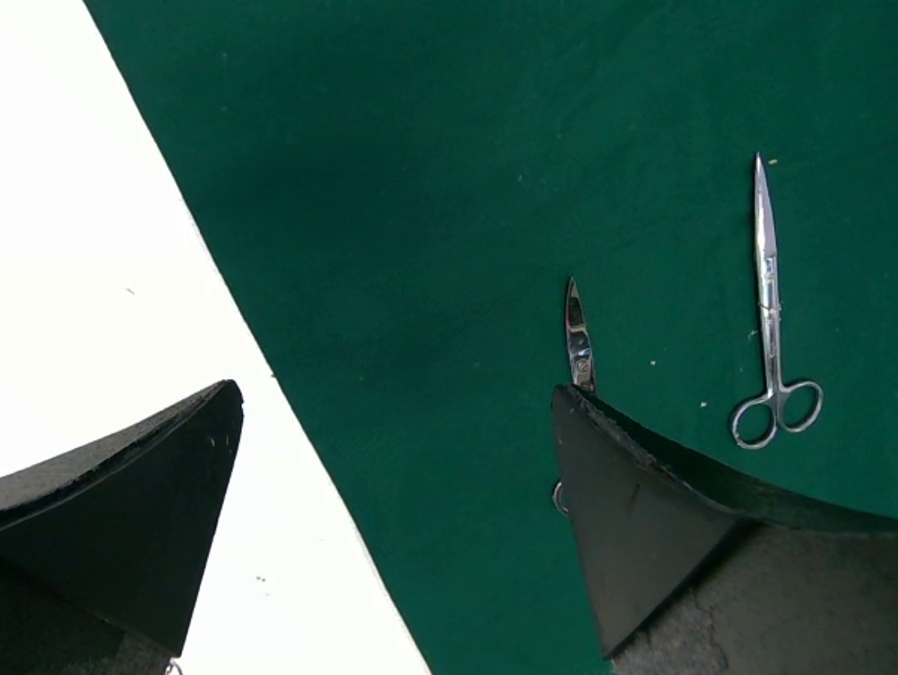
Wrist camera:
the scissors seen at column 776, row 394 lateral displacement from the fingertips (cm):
19.7 right
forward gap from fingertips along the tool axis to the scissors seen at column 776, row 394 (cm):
9.2
